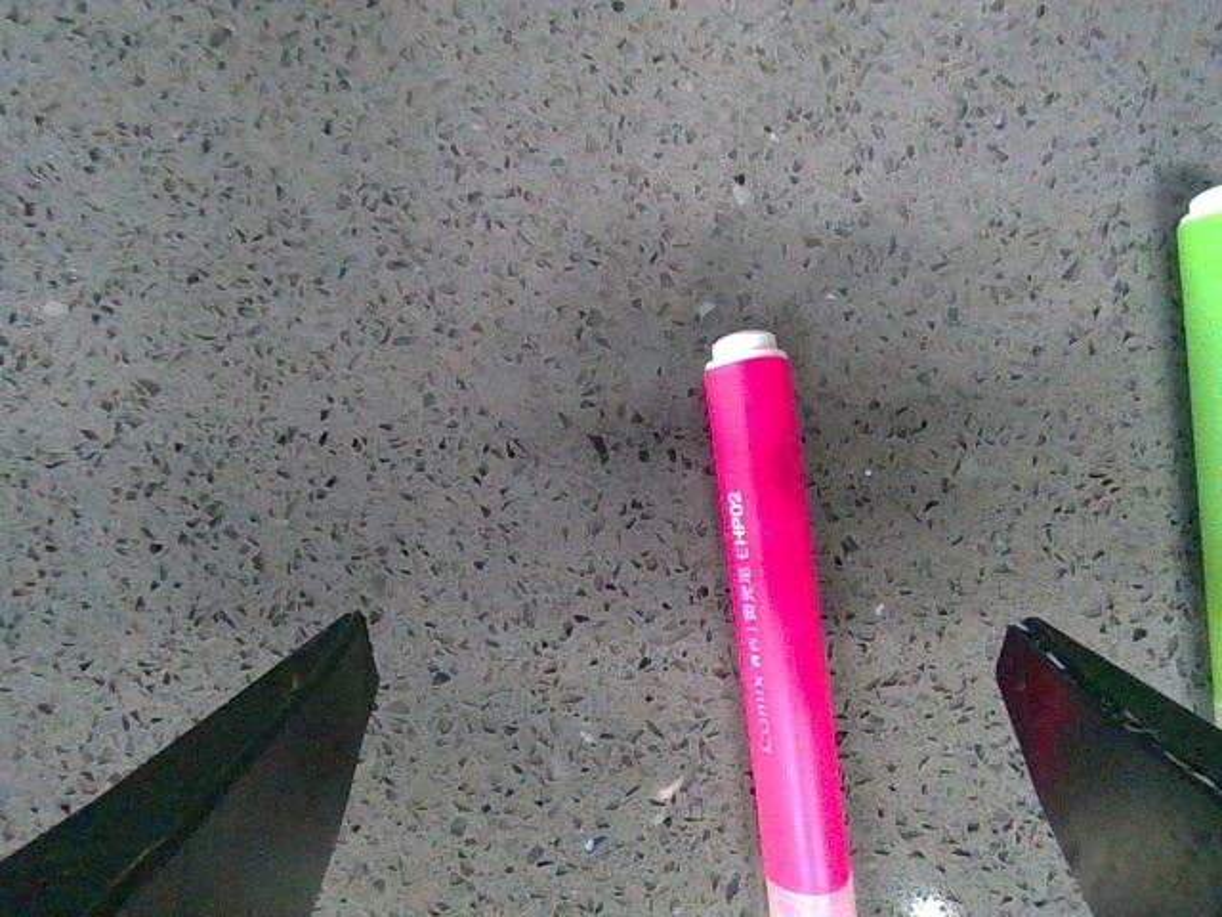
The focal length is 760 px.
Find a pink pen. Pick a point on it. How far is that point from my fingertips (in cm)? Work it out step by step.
Where the fingertips would meet: at (671, 638), depth ≈ 10.0 cm
Pink pen: at (776, 631), depth ≈ 12.8 cm
Forward = object depth - fingertip depth = 12.8 - 10.0 = 2.8 cm
Right of the fingertips ≈ 2.0 cm
Down from the fingertips ≈ 0.5 cm
Straight-line distance = sqrt(forward^2 + right^2 + down^2) = sqrt(2.8^2 + 2.0^2 + 0.5^2) = 3.5 cm
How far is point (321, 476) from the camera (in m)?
0.140
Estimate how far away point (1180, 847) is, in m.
0.070
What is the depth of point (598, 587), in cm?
14.0
